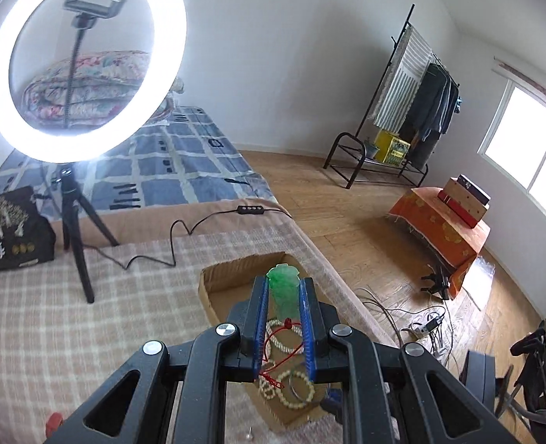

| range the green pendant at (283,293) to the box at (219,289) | 29.9 centimetres |
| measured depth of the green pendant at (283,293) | 11.4 centimetres |
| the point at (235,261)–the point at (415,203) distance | 149.7 centimetres |
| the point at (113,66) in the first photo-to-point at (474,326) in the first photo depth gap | 35.2 centimetres |
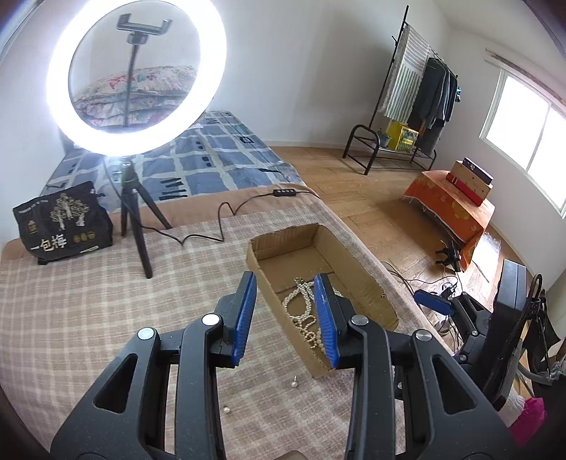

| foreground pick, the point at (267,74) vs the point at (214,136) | The point at (214,136) |
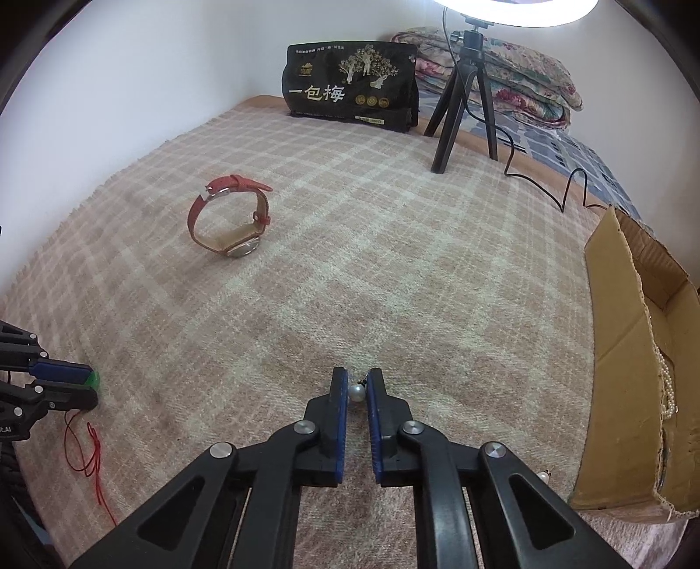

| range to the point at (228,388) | 12.4 centimetres |
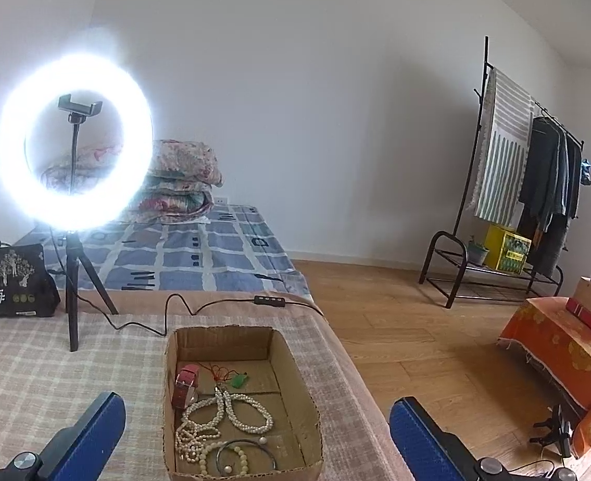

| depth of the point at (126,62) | 133.4 centimetres |
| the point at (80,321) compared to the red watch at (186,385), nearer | The red watch at (186,385) |
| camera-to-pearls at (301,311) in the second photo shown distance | 35.3 centimetres |
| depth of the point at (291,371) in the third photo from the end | 27.3 centimetres |
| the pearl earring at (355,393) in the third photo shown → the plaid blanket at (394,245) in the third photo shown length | 11.0 centimetres |
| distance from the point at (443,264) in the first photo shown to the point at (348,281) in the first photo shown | 86.7 centimetres |
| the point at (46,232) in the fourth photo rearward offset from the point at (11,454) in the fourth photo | 77.8 centimetres |
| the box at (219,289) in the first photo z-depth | 38.7 centimetres |
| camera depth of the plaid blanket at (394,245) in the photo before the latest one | 18.7 centimetres |
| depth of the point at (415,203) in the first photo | 144.0 centimetres |
